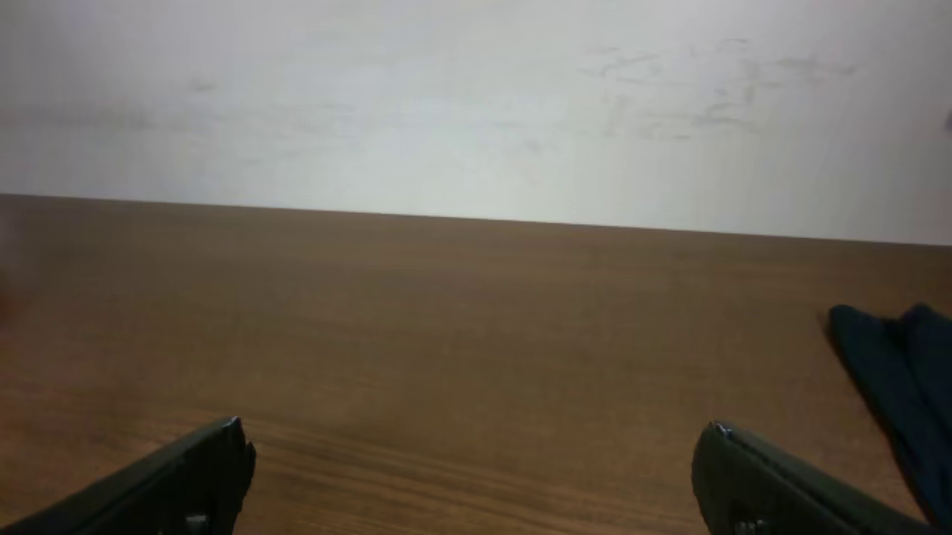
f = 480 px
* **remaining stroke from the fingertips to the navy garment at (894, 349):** 24.3 cm.
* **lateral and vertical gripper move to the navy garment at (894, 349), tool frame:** Right 32.8 cm / down 14.3 cm.
